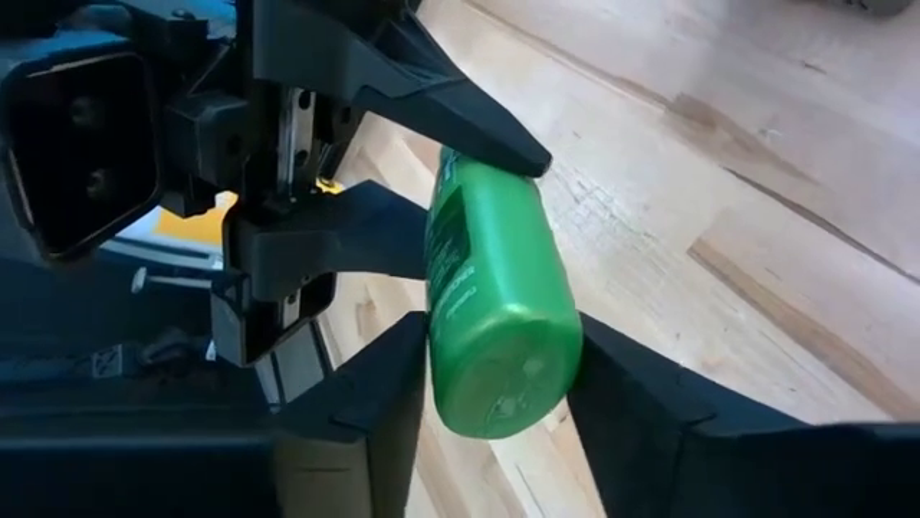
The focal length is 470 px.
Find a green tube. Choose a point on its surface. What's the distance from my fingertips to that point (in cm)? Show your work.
Where the fingertips would meet: at (503, 337), depth ≈ 10.9 cm
Green tube: at (506, 323), depth ≈ 7.8 cm
Ahead = object depth − fingertip depth = 7.8 − 10.9 = -3.1 cm
Right of the fingertips ≈ -0.2 cm
Down from the fingertips ≈ -0.8 cm
Distance = √(ahead² + right² + down²) = √((-3.1)² + (-0.2)² + (-0.8)²) = 3.2 cm
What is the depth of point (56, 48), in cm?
10.1
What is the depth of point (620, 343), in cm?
8.9
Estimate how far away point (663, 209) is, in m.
0.254
